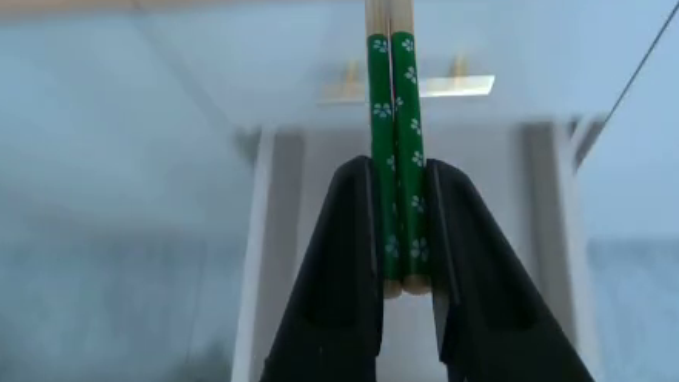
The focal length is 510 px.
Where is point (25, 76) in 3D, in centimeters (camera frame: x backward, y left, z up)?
(-46.2, 28.2, 10.4)

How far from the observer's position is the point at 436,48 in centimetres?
40.8

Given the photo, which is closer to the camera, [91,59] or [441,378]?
[91,59]

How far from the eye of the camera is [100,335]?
1.098m

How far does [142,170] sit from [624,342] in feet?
2.835

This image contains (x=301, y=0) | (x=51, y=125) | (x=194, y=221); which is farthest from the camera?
(x=194, y=221)

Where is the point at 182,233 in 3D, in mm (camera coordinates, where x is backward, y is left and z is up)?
(-942, 288, -78)

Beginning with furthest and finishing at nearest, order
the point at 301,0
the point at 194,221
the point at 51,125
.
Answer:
1. the point at 194,221
2. the point at 51,125
3. the point at 301,0

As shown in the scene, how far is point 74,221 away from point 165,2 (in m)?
0.657

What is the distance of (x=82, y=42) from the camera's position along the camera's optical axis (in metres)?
0.414

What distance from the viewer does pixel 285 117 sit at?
528 millimetres

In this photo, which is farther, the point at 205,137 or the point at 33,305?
the point at 33,305

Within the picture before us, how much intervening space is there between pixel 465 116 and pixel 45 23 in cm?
38.2

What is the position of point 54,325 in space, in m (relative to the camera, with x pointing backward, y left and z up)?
(-1.123, 0.621, -0.295)

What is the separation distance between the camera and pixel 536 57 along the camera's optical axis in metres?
0.414

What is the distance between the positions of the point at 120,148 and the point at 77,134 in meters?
0.047

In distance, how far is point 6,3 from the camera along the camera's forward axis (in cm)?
36.5

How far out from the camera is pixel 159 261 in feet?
3.706

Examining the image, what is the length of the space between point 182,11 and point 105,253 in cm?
92.3

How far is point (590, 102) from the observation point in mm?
476

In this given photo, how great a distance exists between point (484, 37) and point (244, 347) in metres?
0.391

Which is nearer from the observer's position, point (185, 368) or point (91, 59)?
point (91, 59)

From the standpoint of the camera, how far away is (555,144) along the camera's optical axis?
0.556 metres
